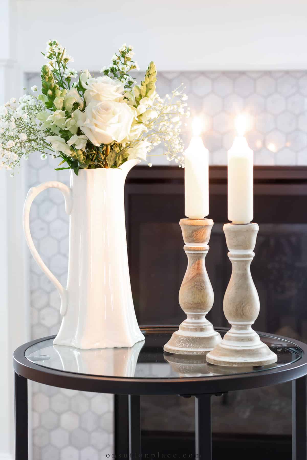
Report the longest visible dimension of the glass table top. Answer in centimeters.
39.2 centimeters.
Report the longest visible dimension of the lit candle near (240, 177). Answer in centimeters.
15.1 centimeters.
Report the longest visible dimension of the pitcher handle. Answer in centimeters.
20.6 centimeters.
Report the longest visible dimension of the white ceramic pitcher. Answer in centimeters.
27.3 centimeters.
